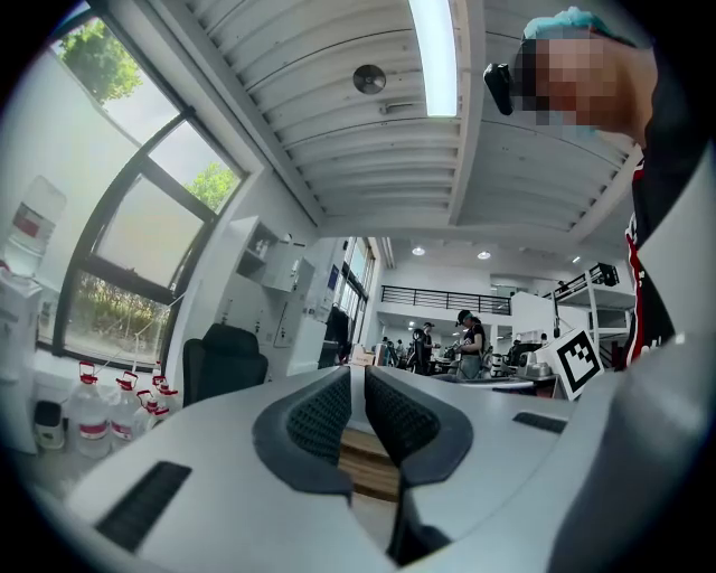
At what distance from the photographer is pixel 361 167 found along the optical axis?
5.731 ft

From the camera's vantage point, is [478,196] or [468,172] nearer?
[468,172]

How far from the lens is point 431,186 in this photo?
1794mm

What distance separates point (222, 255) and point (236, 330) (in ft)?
1.971

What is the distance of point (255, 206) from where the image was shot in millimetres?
1531

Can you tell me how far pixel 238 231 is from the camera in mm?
1141

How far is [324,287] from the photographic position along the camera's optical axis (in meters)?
3.158

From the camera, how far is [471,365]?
1.823 meters

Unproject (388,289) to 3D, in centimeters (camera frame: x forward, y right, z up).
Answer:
(577.8, 101.6, -17.3)

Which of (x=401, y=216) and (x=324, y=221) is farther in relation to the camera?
(x=324, y=221)

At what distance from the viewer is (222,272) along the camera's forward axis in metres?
1.011

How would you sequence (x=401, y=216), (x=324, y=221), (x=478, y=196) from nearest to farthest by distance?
(x=478, y=196)
(x=401, y=216)
(x=324, y=221)

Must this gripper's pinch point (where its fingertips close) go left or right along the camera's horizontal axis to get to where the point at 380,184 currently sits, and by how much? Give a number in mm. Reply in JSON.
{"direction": "right", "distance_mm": 261}

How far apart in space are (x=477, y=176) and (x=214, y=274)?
105.46 inches

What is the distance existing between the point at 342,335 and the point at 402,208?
108.87 inches

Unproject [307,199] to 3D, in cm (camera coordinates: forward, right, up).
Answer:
(219.5, -73.5, 119.5)

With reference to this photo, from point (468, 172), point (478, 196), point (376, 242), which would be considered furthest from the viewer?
point (376, 242)

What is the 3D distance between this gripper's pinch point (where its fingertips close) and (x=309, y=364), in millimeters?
2082

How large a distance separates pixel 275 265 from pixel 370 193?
5.203 feet

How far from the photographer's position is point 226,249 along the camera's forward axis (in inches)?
43.55

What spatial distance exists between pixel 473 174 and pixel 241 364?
272.9 cm

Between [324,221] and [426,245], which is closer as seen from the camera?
[324,221]

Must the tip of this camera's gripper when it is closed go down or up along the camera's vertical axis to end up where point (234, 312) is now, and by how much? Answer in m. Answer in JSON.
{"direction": "down", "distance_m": 0.145}

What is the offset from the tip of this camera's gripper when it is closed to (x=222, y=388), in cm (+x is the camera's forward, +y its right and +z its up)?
(65.0, -83.3, -57.8)

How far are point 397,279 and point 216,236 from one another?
5.264 meters

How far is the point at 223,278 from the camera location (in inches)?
38.69

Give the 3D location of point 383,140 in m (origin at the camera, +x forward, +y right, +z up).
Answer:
(1.390, 0.239, 1.440)
